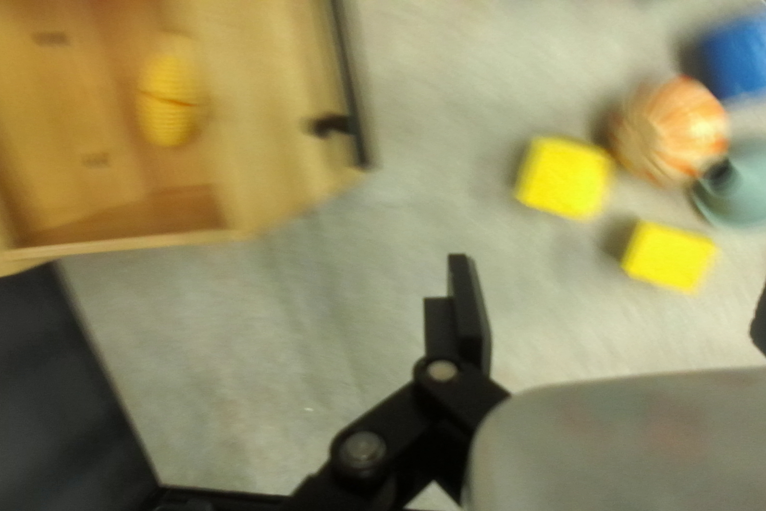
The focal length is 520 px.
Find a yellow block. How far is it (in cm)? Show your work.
Position in the image: (564, 180)
Opposite edges: (556, 214), (574, 141)
Size in pixels = sqrt((574 - 556)**2 + (214 - 141)**2) = 75 px
Actual size ~ 4.2 cm
Distance from the camera = focal length * actual size / size in pixels = 520 * 4.2 / 75 = 29.1 cm
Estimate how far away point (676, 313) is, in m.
0.331
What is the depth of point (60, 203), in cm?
32.4
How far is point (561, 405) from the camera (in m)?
0.078
